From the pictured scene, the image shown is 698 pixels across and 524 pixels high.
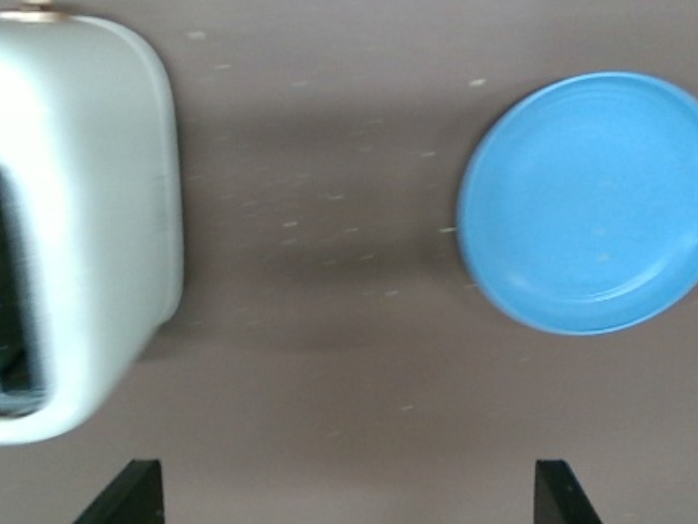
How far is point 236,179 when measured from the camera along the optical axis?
46.8 centimetres

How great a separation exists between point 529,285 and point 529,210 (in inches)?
2.36

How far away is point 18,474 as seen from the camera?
0.576m

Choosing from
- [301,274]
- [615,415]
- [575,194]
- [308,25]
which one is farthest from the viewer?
[615,415]

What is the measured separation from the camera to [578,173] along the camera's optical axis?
0.452 meters

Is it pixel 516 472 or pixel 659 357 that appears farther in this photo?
pixel 516 472

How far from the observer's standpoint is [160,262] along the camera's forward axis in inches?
17.23

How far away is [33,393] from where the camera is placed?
356mm

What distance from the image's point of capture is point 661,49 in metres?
0.422

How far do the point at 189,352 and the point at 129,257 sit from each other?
0.162 meters

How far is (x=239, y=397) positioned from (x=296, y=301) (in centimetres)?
10.2

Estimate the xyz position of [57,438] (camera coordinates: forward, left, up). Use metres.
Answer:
(0.560, 0.248, -0.150)

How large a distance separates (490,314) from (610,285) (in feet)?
0.318

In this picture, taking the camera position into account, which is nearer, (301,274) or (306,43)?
(306,43)

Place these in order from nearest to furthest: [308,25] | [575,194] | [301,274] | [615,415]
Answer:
[308,25] < [575,194] < [301,274] < [615,415]

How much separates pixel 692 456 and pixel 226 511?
16.58 inches

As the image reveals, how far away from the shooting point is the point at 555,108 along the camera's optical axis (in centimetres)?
43.1

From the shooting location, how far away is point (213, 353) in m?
0.524

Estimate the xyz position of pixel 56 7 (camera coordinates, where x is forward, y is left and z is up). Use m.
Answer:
(0.426, 0.196, 0.171)

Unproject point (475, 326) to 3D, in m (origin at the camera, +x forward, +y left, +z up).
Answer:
(0.508, -0.103, -0.052)

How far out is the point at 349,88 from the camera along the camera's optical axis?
440 millimetres

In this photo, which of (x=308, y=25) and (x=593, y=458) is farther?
(x=593, y=458)

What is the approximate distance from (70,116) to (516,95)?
28.8 centimetres
